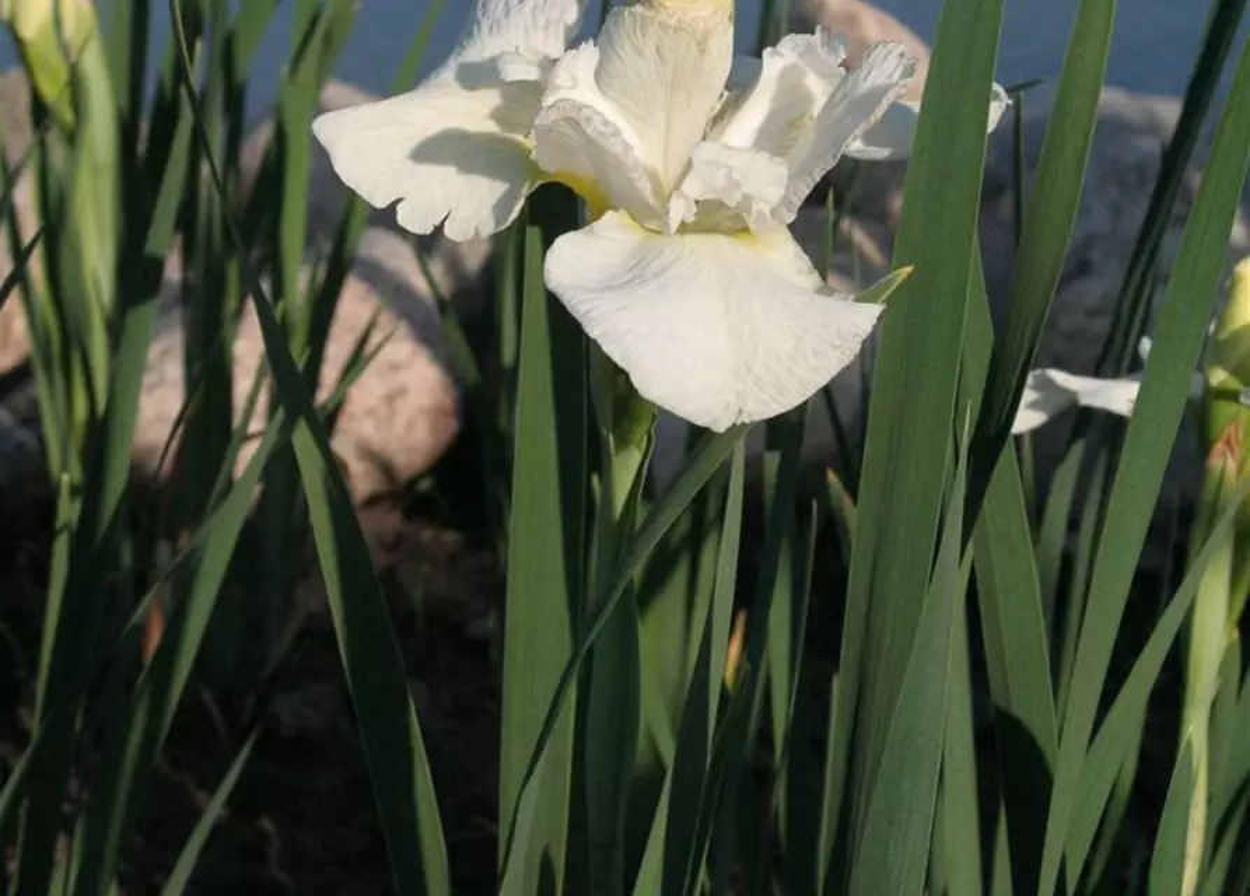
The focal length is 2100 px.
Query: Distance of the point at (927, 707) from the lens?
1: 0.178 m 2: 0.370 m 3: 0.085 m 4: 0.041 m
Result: 2
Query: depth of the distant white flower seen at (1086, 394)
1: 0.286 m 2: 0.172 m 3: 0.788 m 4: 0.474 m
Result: 4
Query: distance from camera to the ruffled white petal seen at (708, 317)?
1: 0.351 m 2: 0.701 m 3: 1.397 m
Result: 1
